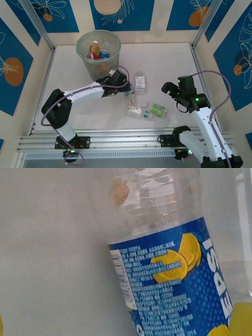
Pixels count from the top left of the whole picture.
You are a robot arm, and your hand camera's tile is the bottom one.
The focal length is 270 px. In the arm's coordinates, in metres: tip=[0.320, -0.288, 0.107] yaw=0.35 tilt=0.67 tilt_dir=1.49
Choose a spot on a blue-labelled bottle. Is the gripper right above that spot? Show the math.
Blue-labelled bottle: at (166, 258)
Spot straight below the gripper: (74, 289)
Gap right in the picture ≈ 0.036 m
Gap up in the picture ≈ 0.019 m
Picture right, in the arm's axes = (cos(yaw), sin(yaw)) = (cos(0.35), sin(0.35)) = (0.939, 0.343)
Picture up, in the arm's axes = (-sin(yaw), cos(yaw)) = (-0.343, 0.939)
Move = gap right · picture right + gap up · picture up = 0.036 · (0.939, 0.343) + 0.019 · (-0.343, 0.939) = (0.027, 0.030) m
Goal = tip + move = (0.320, -0.288) + (0.027, 0.030) = (0.347, -0.258) m
Length of the move = √(0.027² + 0.030²) = 0.040 m
Lined up (within 0.02 m)? 0.040 ≥ 0.02, so no
